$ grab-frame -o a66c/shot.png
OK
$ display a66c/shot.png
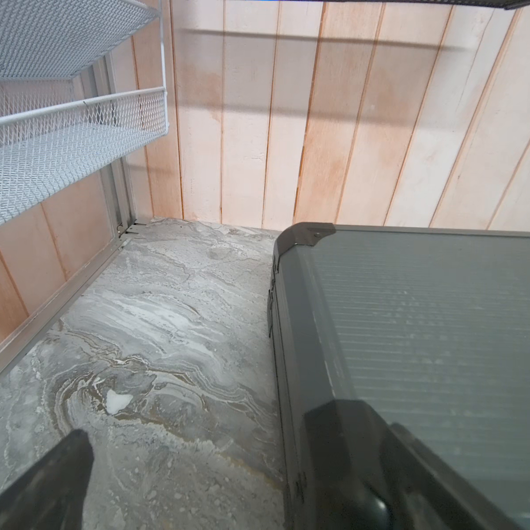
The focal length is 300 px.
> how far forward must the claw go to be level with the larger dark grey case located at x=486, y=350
54 mm.
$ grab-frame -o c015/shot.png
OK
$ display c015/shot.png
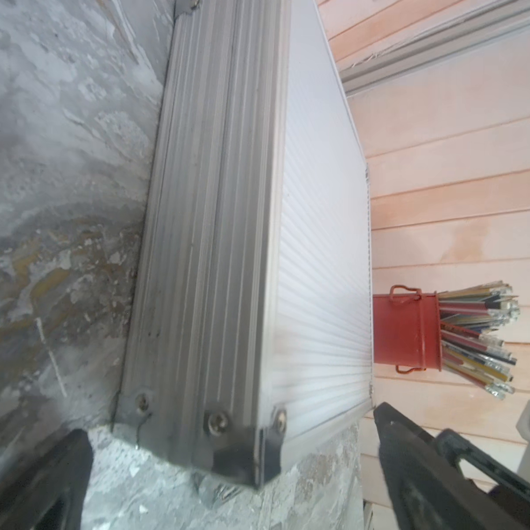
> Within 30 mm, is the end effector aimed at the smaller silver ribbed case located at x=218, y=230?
No.
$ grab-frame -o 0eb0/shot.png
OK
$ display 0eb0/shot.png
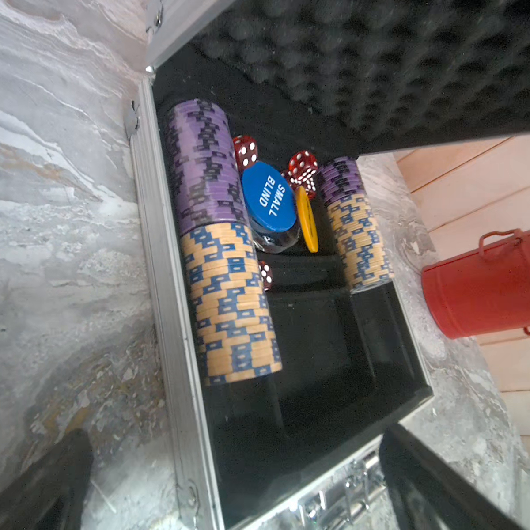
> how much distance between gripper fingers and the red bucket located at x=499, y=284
339 mm.
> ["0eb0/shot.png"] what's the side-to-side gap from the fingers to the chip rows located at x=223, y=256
Left by 6 mm.
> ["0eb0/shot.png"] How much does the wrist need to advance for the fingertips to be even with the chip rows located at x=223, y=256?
58 mm.
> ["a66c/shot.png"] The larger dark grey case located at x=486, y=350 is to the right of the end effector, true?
Yes.
